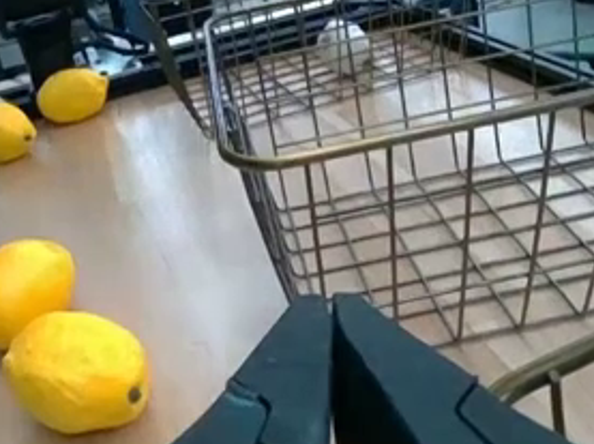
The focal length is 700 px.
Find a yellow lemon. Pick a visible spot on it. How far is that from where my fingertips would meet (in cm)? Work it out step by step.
Where the fingertips would meet: at (324, 329), depth: about 10.9 cm
Yellow lemon: at (76, 367), depth: about 28.5 cm
Ahead = object depth - fingertip depth = 28.5 - 10.9 = 17.6 cm
Right of the fingertips: about -8.5 cm
Down from the fingertips: about 4.6 cm
Total distance = sqrt(ahead^2 + right^2 + down^2) = sqrt(17.6^2 + (-8.5)^2 + 4.6^2) = 20.1 cm
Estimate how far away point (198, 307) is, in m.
0.366
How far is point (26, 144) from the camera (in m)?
0.611
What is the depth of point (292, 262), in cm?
37.2
